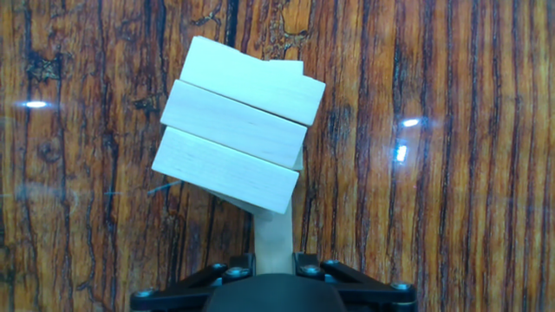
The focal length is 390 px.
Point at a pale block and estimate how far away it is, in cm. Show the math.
Position in the image: (193, 159)
Opposite edges: (158, 147), (291, 194)
Apparent size = √((291 − 158)² + (194 − 147)²) = 141 px
True size ≈ 7.6 cm
Distance = focal length × true size / apparent size = 390 × 7.6 / 141 = 21.0 cm
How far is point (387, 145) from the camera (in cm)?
30.7
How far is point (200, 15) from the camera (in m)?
0.295
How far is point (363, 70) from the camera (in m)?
0.305
